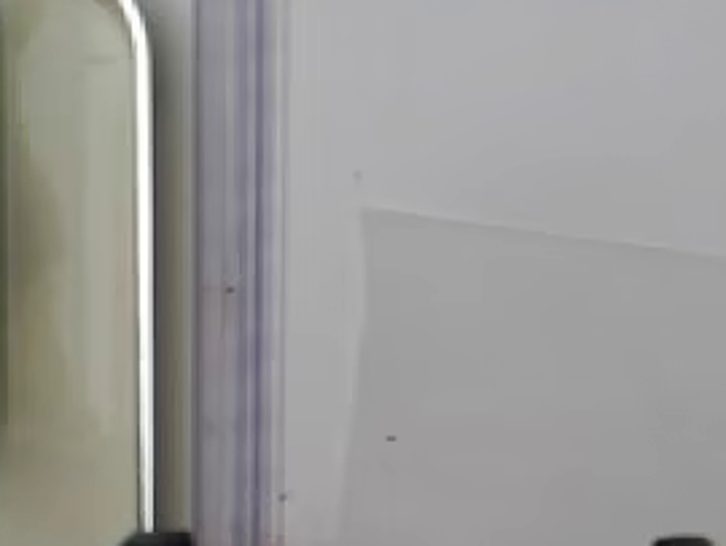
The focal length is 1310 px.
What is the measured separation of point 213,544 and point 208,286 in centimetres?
6.7

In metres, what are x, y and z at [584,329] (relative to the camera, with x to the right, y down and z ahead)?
(0.056, 0.014, 0.326)

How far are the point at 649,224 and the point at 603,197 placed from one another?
0.01 m

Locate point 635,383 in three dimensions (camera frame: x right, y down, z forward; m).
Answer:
(0.068, 0.028, 0.325)

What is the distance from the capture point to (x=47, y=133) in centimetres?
34.0

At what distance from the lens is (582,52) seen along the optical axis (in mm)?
320

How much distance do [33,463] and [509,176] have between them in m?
0.14

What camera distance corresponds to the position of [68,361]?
0.34 metres

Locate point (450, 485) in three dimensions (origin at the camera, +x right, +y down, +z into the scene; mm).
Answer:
(22, 54, 334)

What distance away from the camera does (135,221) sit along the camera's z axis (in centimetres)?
33.9

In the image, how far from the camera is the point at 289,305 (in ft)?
1.10

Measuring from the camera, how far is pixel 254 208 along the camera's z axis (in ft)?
1.10

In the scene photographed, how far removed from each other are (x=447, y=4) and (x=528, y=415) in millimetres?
105

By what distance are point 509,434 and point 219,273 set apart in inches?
3.33

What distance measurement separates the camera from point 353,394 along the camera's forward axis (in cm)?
33.5

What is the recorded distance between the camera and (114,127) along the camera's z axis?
1.108 feet

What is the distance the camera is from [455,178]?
12.88 inches

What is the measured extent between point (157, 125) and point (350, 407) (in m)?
0.09
